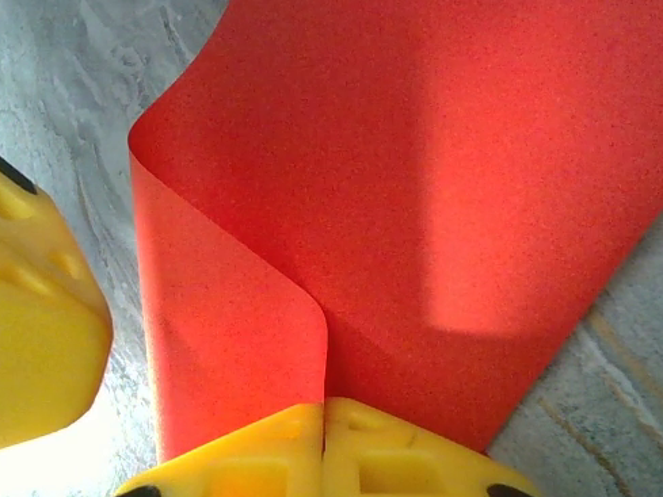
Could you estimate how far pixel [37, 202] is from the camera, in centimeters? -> 8.8 centimeters.
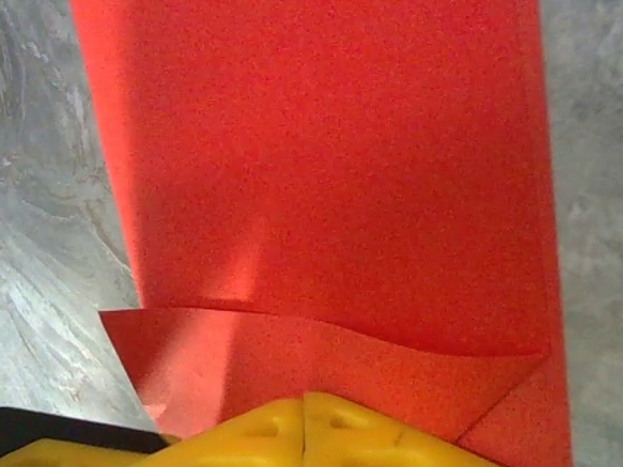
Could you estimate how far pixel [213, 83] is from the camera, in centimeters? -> 9.7 centimeters.
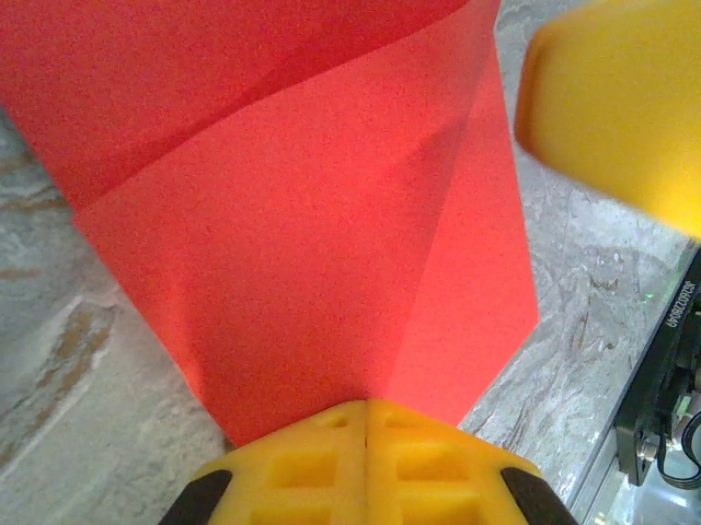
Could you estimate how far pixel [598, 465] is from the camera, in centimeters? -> 22.8 centimeters.
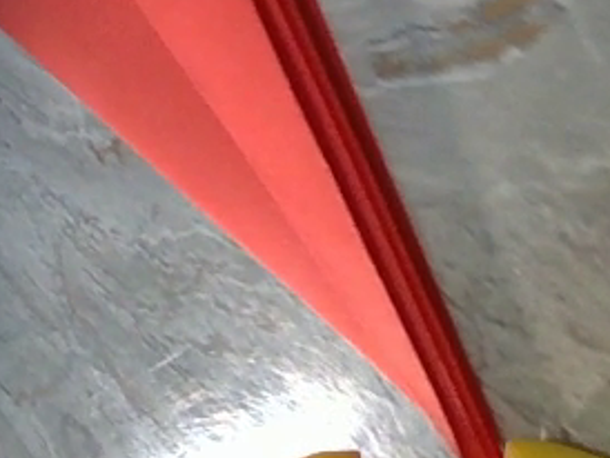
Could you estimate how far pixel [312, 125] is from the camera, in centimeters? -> 9.6 centimeters.
